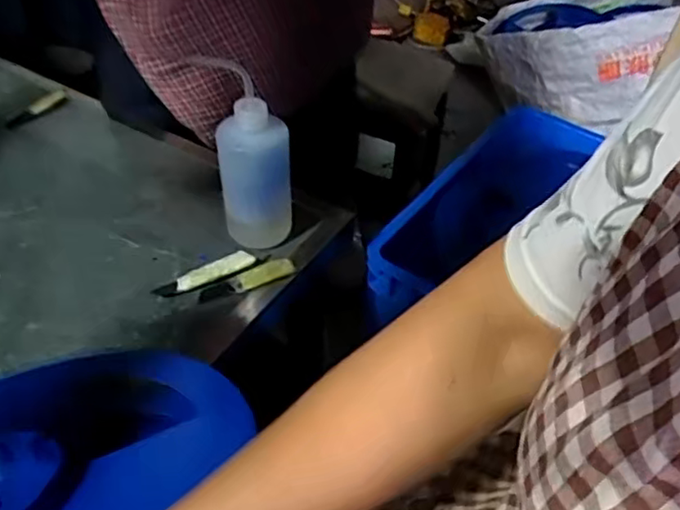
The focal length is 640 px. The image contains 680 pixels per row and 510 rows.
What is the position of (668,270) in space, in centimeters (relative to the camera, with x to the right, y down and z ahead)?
(10.1, 0.5, 19.1)

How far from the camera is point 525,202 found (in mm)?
961

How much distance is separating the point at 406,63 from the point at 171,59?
64.9 centimetres

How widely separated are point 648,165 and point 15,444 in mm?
411

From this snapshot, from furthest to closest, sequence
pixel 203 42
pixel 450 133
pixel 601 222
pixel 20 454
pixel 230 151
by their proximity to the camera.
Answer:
1. pixel 450 133
2. pixel 203 42
3. pixel 230 151
4. pixel 20 454
5. pixel 601 222

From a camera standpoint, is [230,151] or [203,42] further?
[203,42]

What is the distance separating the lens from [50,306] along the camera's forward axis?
25.62 inches

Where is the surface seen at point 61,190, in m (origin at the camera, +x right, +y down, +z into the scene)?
(-0.321, -0.074, 0.763)

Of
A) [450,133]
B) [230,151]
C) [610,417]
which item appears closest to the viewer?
[610,417]

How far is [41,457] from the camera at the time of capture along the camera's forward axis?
0.416 meters

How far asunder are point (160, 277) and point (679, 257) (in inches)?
22.77

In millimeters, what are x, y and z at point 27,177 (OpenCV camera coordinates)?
(-366, -91, 777)

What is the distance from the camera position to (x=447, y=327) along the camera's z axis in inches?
12.33

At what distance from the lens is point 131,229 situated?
726 millimetres

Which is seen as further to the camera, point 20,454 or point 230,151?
point 230,151

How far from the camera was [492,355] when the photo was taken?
306mm

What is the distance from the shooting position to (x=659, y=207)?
0.709 ft

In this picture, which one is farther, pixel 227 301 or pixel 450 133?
pixel 450 133

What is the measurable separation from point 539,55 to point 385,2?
0.765 meters

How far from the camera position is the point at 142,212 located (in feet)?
2.461

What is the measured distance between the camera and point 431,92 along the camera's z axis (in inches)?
52.44

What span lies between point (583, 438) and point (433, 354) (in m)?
0.121

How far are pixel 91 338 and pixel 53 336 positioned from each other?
0.114ft
